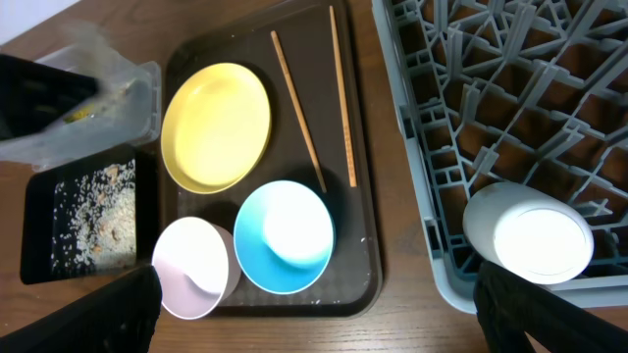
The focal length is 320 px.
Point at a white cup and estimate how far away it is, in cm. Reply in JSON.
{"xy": [531, 235], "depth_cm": 20.6}
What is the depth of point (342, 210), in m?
0.364
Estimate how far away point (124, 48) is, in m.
0.571
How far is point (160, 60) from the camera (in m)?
0.528
